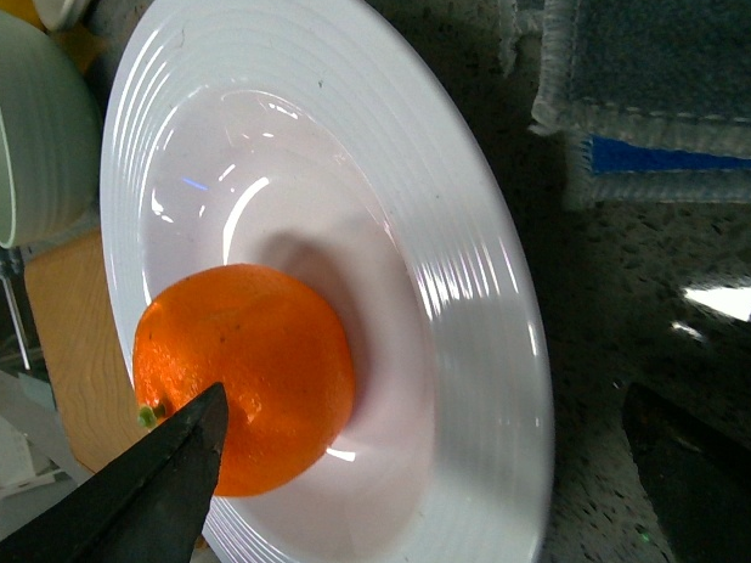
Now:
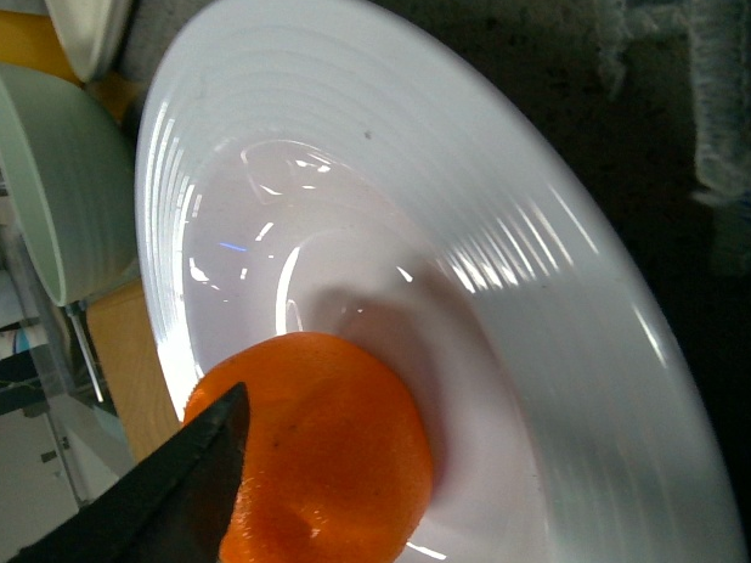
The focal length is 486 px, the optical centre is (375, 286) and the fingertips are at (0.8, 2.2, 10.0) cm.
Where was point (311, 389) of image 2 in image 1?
[256, 301]
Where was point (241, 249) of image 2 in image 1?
[202, 188]
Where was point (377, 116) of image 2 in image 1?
[329, 67]
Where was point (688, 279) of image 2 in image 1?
[550, 217]
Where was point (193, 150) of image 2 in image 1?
[166, 94]
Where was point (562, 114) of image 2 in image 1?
[473, 89]
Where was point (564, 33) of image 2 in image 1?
[478, 26]
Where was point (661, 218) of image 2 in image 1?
[535, 170]
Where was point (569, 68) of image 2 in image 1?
[479, 53]
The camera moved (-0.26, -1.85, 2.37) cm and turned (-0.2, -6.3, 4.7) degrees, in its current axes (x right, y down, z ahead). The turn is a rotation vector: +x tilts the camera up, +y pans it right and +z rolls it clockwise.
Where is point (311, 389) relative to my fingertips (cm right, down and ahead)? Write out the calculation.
Same point in image 1: (256, 301)
Lens distortion: small
With the camera's turn undone = (256, 301) rotated by (0.2, 6.3, -4.7) degrees = (313, 306)
Disparity in y = 306 − 389 = -83 px
Pixels from centre = 306 − 286 = 20 px
Depth = (focal length × move down − pixels from centre × move ahead) / disparity = (486 × (-1.85) − 20 × 2.37) / (-83) = (-899.1 − 47.4) / (-83) = -946.5 / (-83) = 11.4 cm
Right of the camera = (x − centre x) × depth / focal length = (311 − 375) × 11.4 / 486 = -1.5 cm
Down from the camera = (y − centre y) × depth / focal length = (389 − 286) × 11.4 / 486 = 2.4 cm
From the fingertips = (right, down, depth) − fingertips = (-1.5, 2.4, 11.4) − (0.8, 2.2, 10.0) = (-2.3, 0.2, 1.4) cm
Is that point where the fingertips would close? maybe
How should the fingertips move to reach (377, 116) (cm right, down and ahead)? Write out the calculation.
Same point in image 1: (329, 67)
Lens distortion: small
With the camera's turn undone = (329, 67) rotated by (0.2, 6.3, -4.7) degrees = (365, 69)
Disparity in y = 69 − 116 = -47 px
Pixels from centre = 69 − 286 = -217 px
Depth = (focal length × move down − pixels from centre × move ahead) / disparity = (486 × (-1.85) − (-217) × 2.37) / (-47) = (-899.1 − (-514.29)) / (-47) = -384.81 / (-47) = 8.2 cm
Right of the camera = (x − centre x) × depth / focal length = (377 − 375) × 8.2 / 486 = 0.0 cm
Down from the camera = (y − centre y) × depth / focal length = (116 − 286) × 8.2 / 486 = -2.9 cm
From the fingertips = (right, down, depth) − fingertips = (0.0, -2.9, 8.2) − (0.8, 2.2, 10.0) = (-0.8, -5.1, -1.8) cm
Is that point where the fingertips would close? no
